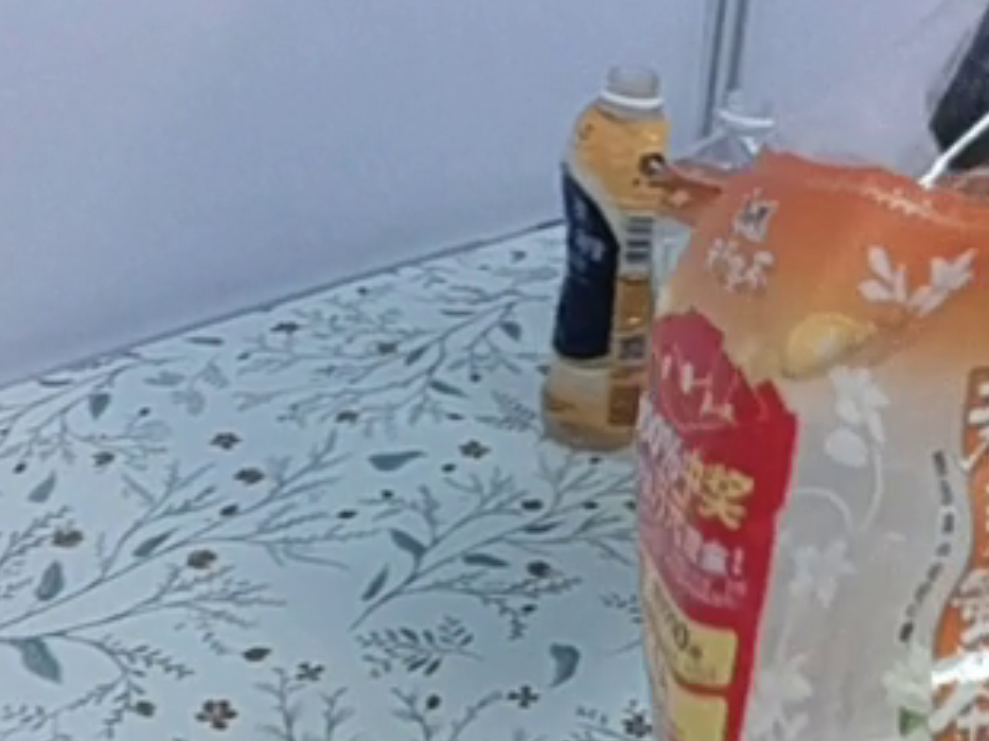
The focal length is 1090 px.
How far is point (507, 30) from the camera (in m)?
0.844
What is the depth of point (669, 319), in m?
0.167
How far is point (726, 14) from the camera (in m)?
1.017
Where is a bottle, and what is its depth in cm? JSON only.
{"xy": [618, 141], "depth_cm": 52.9}
